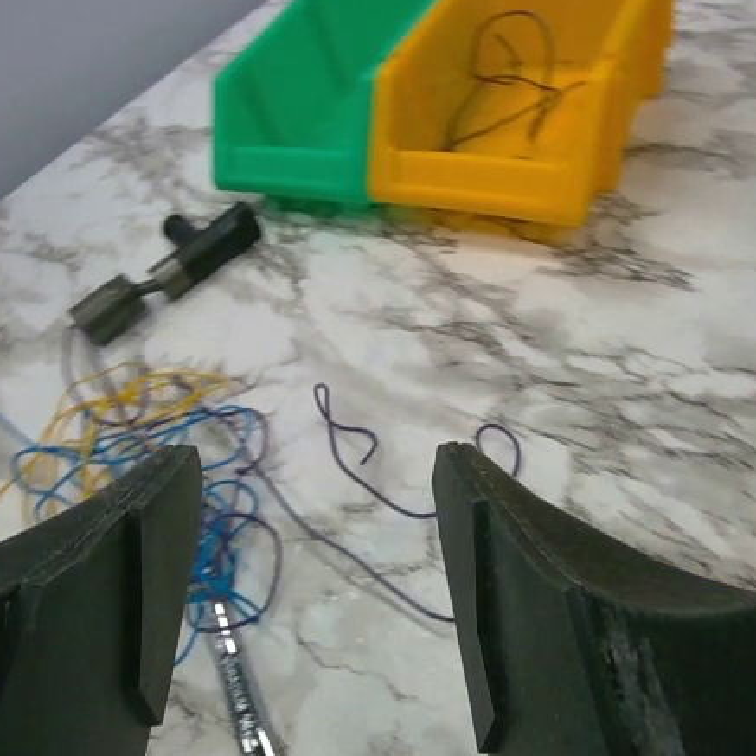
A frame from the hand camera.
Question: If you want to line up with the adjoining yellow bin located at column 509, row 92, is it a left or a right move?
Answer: The answer is right.

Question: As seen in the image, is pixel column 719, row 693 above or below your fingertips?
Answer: Pixel column 719, row 693 appears below the fingertips in the image.

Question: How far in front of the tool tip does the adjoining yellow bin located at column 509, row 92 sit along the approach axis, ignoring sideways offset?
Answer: About 34.6 cm along the axis.

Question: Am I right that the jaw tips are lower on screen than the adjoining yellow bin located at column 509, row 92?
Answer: Yes.

